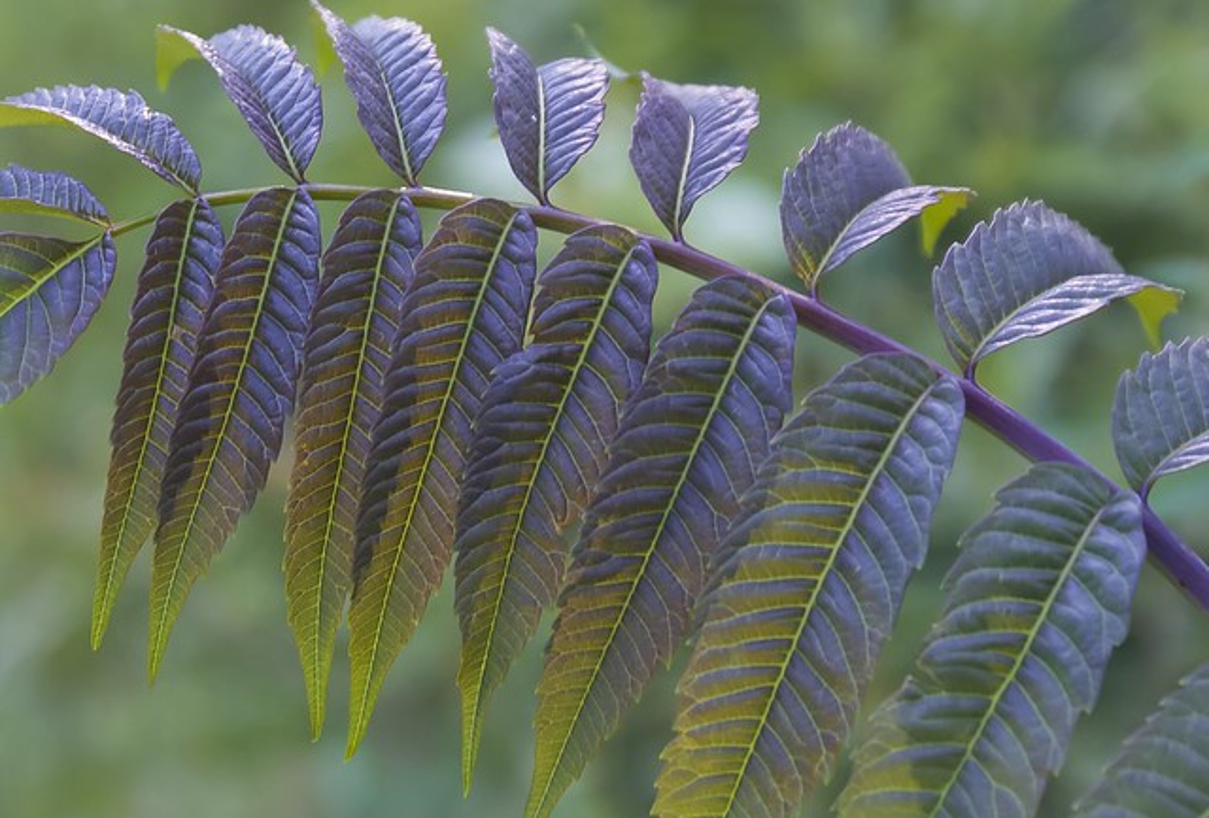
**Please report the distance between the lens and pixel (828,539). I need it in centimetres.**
About 31.3 centimetres

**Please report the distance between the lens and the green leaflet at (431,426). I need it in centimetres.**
About 33.3 centimetres

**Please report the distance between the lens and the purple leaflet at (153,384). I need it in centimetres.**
About 34.5 centimetres

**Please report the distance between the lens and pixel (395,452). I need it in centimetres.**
About 33.2 centimetres

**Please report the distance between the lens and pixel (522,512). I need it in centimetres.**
About 32.9 centimetres

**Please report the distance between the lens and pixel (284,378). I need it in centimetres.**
About 34.3 centimetres

